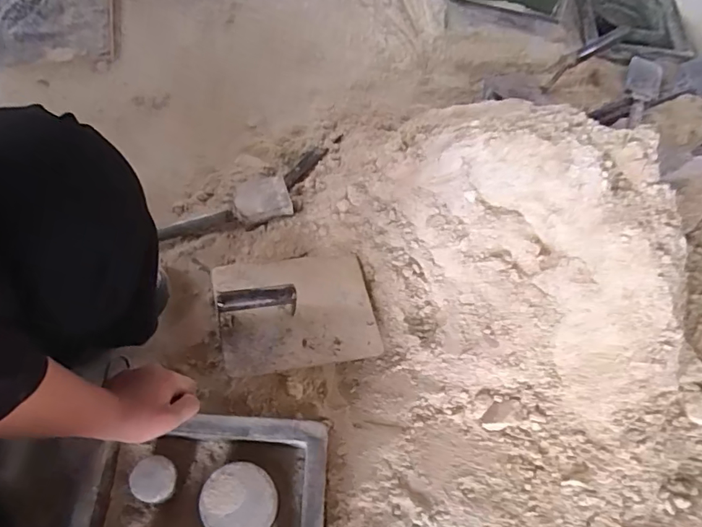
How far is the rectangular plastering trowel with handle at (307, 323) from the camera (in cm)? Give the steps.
Edge pixels: (217, 325), (373, 304)
Actual size ≈ 20.6 cm
Size in the image = √((373 - 217)² + (325 - 304)²) = 157 px
Focal length ≈ 490 px
Distance from the camera = focal length × actual size / size in the image = 490 × 20.6 / 157 = 64.3 cm
